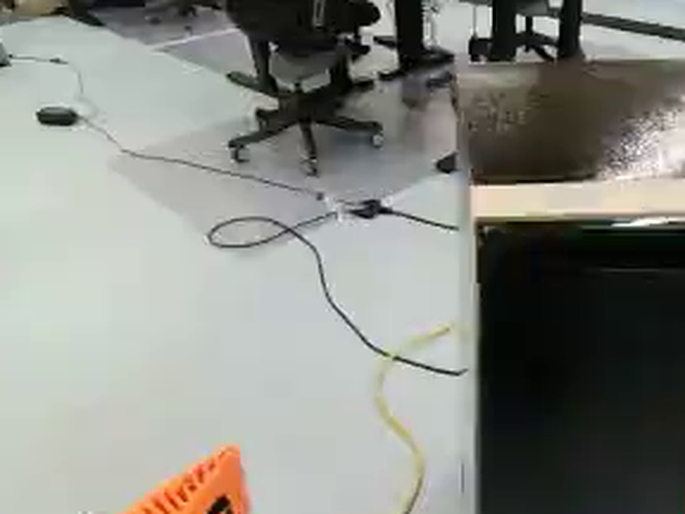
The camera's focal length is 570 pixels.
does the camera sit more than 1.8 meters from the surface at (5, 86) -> yes
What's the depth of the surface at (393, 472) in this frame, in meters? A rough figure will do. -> 1.14 meters
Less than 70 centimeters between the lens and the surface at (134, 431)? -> no
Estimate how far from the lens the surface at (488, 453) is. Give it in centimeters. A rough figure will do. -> 49 centimeters
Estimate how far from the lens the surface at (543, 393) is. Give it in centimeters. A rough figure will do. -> 44 centimeters
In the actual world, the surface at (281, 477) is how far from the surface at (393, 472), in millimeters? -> 231 millimeters
